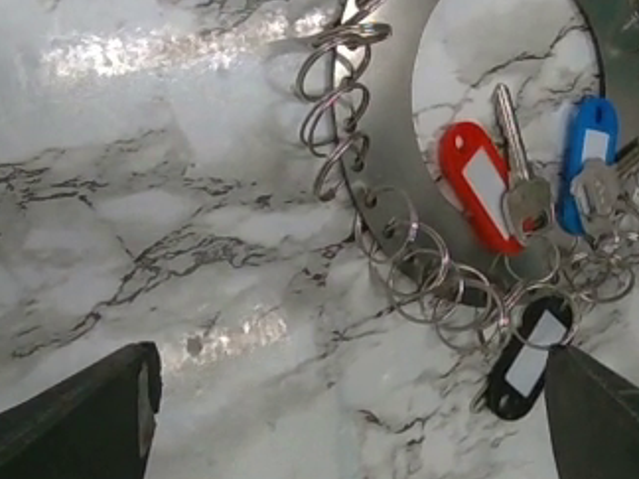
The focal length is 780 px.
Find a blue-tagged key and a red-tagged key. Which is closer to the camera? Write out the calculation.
Blue-tagged key: at (594, 127), depth ≈ 27.2 cm
Red-tagged key: at (470, 162), depth ≈ 24.5 cm
Compare the depths: 24.5 < 27.2
Answer: red-tagged key
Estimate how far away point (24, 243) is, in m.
0.177
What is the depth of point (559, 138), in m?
0.273
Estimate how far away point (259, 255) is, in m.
0.211
